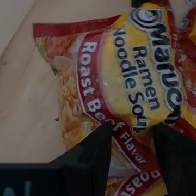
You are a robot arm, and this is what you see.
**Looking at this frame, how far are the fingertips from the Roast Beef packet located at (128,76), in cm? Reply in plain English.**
The distance separating the Roast Beef packet located at (128,76) from the fingertips is 3.5 centimeters.

